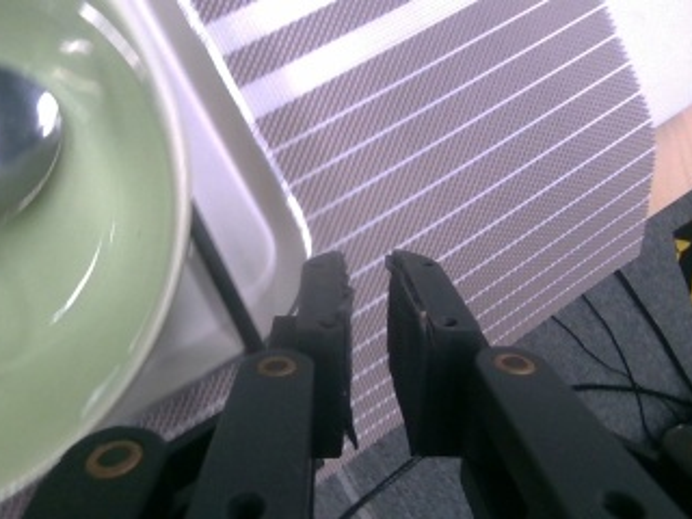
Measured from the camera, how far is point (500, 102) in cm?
18.3

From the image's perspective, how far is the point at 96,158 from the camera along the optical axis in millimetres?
127

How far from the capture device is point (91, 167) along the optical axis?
0.419 feet

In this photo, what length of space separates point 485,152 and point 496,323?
0.076 m

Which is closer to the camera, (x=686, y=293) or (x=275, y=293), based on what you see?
(x=275, y=293)

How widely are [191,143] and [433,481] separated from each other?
94.8 centimetres

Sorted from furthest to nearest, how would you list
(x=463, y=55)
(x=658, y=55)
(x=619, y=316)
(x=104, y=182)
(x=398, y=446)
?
(x=619, y=316) → (x=398, y=446) → (x=658, y=55) → (x=463, y=55) → (x=104, y=182)

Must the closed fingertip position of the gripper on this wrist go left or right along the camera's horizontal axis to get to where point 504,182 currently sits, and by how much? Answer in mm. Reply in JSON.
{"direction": "right", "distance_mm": 58}

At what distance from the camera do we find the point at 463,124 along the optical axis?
17.9 cm

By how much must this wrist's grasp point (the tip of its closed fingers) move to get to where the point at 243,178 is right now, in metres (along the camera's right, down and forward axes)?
(-0.038, -0.034, 0.043)

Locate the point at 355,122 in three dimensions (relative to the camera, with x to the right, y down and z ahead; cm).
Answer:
(0.3, -4.8, 16.6)

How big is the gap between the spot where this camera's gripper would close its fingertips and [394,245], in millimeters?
63

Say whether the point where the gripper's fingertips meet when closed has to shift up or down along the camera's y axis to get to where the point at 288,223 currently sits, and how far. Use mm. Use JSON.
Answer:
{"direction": "up", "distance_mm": 18}

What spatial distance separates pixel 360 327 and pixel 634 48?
0.163 metres

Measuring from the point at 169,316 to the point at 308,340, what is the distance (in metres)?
0.087

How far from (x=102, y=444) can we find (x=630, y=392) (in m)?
1.244

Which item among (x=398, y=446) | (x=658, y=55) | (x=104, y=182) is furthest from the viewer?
(x=398, y=446)

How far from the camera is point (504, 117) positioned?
184mm

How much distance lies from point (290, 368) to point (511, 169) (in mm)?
147

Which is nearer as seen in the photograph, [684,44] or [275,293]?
[275,293]

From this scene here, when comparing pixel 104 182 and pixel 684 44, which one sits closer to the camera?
pixel 104 182

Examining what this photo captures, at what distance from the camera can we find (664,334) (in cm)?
109.6

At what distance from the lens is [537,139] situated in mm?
189

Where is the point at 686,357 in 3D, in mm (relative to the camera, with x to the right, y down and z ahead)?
(787, 228, 1118)

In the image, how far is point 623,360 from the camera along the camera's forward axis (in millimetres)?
1064

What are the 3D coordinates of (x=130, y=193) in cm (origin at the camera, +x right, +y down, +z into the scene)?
(-5.8, -1.8, 12.3)

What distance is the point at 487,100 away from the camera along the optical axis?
0.594ft
